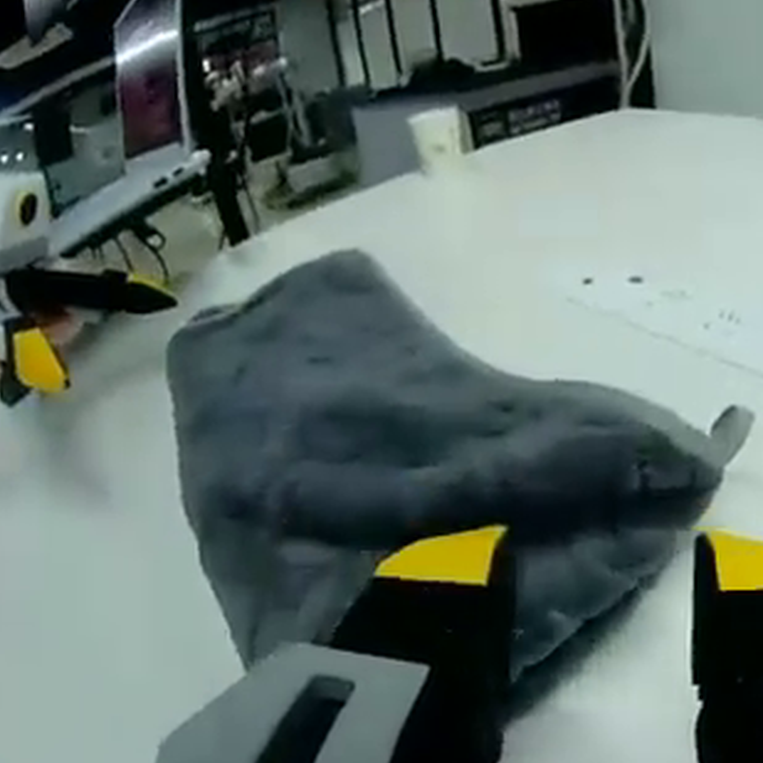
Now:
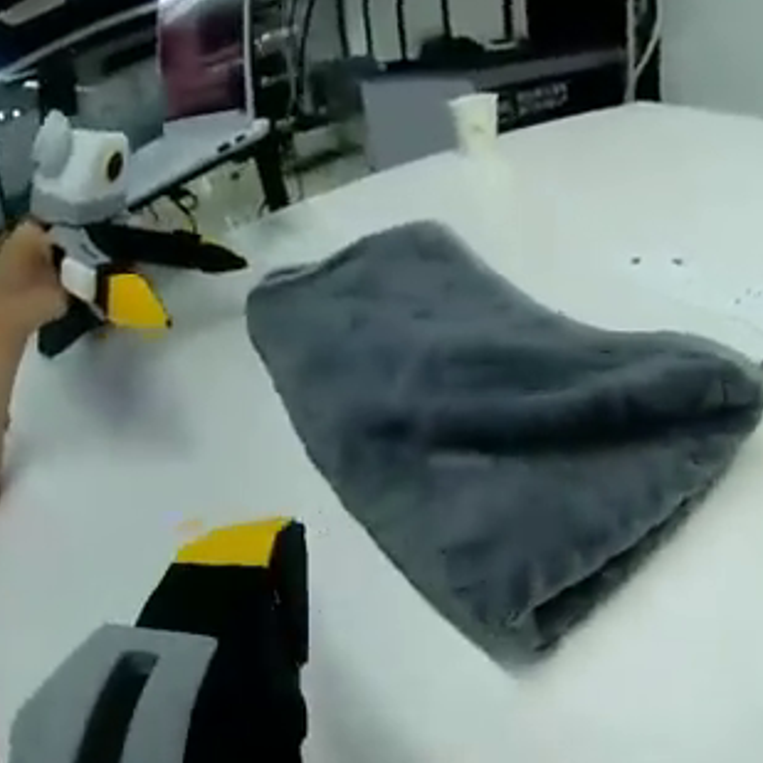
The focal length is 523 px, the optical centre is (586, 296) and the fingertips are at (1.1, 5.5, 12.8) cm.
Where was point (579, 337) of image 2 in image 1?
[483, 387]
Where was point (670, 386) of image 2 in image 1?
[563, 466]
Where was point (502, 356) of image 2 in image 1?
[380, 416]
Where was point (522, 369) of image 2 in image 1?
[401, 433]
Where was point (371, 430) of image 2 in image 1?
[227, 509]
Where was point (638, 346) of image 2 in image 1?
[540, 404]
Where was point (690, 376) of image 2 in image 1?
[592, 452]
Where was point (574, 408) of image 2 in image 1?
[433, 495]
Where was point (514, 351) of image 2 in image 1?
[392, 411]
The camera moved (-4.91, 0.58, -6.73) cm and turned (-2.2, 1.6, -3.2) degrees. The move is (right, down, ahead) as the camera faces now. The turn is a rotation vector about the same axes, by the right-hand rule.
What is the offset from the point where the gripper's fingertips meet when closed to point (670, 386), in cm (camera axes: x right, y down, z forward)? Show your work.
In image 1: (563, 466)
Lens distortion: small
Corrected for the turn = (563, 466) rotated by (2.2, -1.6, 3.2) degrees = (540, 442)
Shift in x = 540 - 670 = -130 px
Pixels from centre = 540 - 586 = -46 px
Depth = (focal length × move right - pixels from centre × move ahead) / shift = (523 × (-4.91) - (-46) × (-6.73)) / (-130) = (-2567.93 - 309.58) / (-130) = -2877.51 / (-130) = 22.1 cm
Right of the camera = (x - centre x) × depth / focal length = (670 - 586) × 22.1 / 523 = 3.5 cm
Down from the camera = (y - centre y) × depth / focal length = (386 - 296) × 22.1 / 523 = 3.8 cm
Offset = (right, down, depth) - fingertips = (3.5, 3.8, 22.1) - (1.1, 5.5, 12.8) = (2.4, -1.7, 9.3) cm
If I closed now, would that point be between the fingertips? no
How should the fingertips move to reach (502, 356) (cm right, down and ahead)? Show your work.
In image 1: (380, 416)
Lens distortion: too large to triangulate
Depth by eye ≈ 26.0 cm
Right of the camera = (x - centre x) × depth / focal length = (502 - 586) × 26.0 / 523 = -4.2 cm
Down from the camera = (y - centre y) × depth / focal length = (356 - 296) × 26.0 / 523 = 3.0 cm
Offset = (right, down, depth) - fingertips = (-4.2, 3.0, 26.0) - (1.1, 5.5, 12.8) = (-5.3, -2.5, 13.2) cm
If I closed now, would that point be between the fingertips? no
